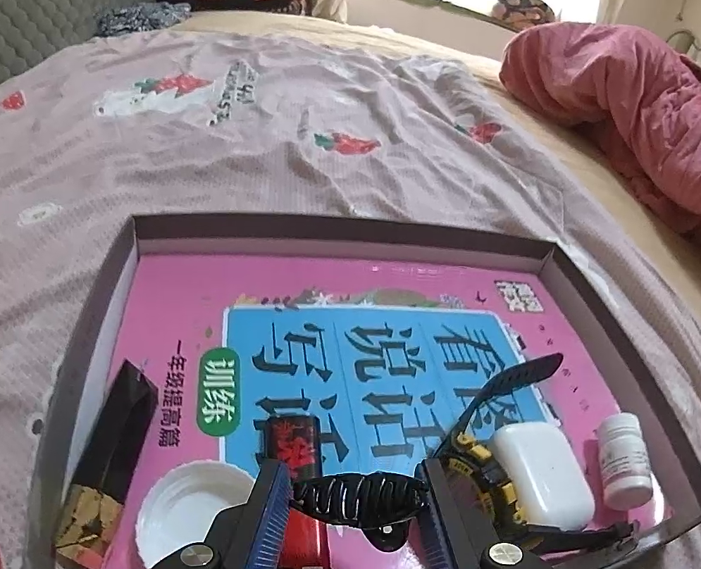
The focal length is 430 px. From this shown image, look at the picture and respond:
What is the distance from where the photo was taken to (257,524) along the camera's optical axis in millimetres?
84

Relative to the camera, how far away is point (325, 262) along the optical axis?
28.2cm

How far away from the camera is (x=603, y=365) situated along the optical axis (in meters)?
0.248

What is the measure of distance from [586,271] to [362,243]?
23.9 centimetres

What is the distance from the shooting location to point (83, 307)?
178mm

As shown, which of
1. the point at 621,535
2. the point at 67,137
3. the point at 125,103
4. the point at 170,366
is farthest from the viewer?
the point at 125,103

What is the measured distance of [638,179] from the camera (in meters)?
0.681

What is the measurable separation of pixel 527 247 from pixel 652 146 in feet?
1.851

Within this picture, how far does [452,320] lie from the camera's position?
0.261 m

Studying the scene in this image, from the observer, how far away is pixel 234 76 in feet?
1.880

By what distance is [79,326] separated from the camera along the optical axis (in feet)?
0.556

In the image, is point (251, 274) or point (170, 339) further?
point (251, 274)

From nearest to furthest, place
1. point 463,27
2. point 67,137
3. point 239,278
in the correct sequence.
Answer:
point 239,278 < point 67,137 < point 463,27

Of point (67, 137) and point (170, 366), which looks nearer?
point (170, 366)

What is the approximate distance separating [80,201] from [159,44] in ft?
1.919

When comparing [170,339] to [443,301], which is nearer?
[170,339]

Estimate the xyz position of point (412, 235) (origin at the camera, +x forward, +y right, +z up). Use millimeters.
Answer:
(291, 41, 33)

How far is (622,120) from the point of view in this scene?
0.685 meters

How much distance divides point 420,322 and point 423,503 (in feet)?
0.517

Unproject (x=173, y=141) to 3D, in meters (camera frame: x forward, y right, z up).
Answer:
(0.393, -0.173, 0.148)

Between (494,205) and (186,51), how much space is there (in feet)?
1.974

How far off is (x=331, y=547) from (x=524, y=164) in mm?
510

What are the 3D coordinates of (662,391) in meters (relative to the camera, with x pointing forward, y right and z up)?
(0.204, 0.185, -0.055)
